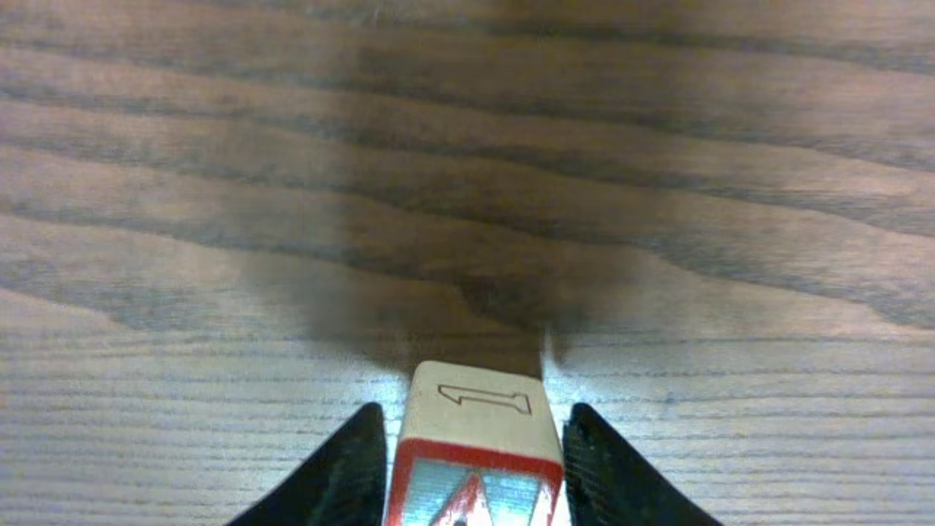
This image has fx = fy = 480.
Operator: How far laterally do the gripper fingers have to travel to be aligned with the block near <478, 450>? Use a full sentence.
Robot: The lateral shift required before the jaws line up with the block near <478, 450> is 2 millimeters to the right.
